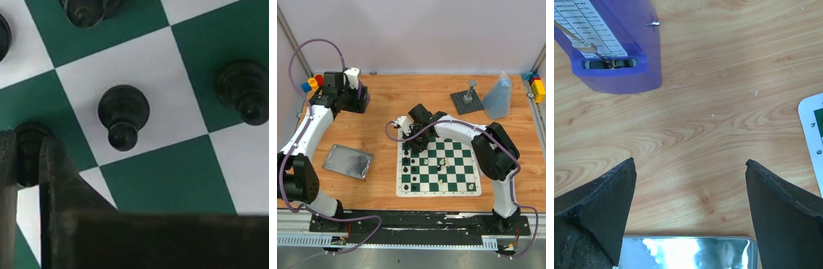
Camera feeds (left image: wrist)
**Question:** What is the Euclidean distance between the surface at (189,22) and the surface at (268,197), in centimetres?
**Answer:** 6.5

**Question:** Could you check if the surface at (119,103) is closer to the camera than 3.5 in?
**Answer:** no

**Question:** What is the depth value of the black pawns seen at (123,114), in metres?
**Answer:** 0.144

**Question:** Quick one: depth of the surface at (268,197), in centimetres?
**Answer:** 16.6

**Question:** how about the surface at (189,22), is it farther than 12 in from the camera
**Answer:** no

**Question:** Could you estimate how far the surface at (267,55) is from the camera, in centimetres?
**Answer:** 14.4

